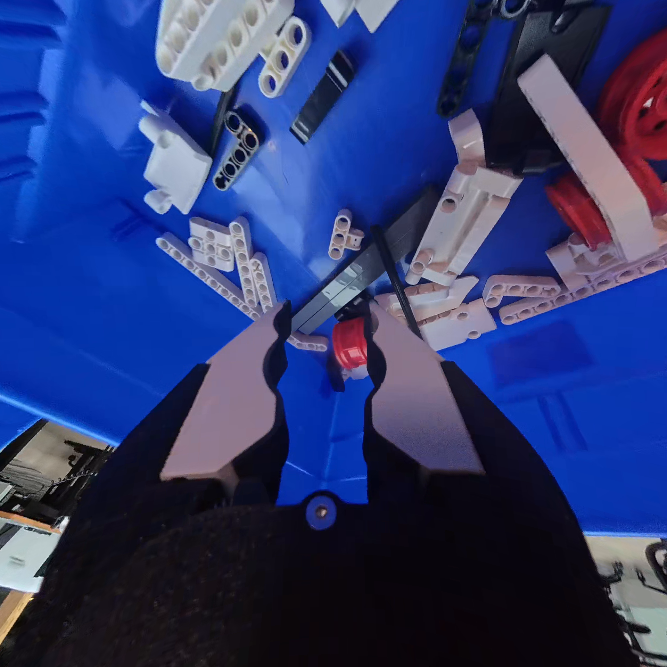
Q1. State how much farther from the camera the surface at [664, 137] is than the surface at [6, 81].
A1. 2.0 centimeters

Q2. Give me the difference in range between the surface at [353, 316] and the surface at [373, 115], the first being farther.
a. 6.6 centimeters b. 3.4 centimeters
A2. a

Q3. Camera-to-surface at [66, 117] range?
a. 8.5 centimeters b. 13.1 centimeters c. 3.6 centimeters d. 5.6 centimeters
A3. a

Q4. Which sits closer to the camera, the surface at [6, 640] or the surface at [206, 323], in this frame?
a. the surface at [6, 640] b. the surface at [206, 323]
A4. b

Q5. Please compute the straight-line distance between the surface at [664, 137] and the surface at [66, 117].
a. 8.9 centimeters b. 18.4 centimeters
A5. b

